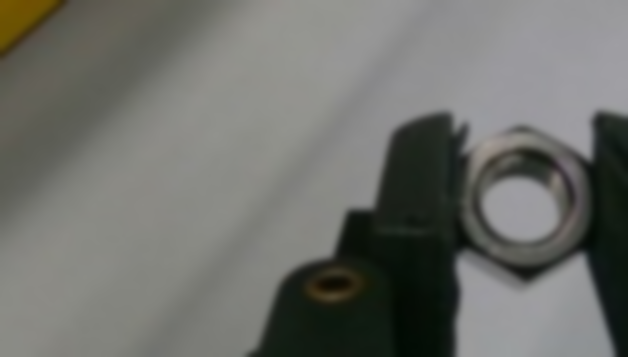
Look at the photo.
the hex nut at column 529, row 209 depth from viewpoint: 8.9 inches
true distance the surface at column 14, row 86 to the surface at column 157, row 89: 2.0 inches
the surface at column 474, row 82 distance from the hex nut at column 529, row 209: 2.1 inches
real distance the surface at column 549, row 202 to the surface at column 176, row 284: 4.8 inches
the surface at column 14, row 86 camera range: 10.9 inches
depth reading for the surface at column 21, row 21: 10.7 inches
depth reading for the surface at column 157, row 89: 10.6 inches
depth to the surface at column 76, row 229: 9.7 inches
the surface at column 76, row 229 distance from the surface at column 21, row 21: 3.2 inches
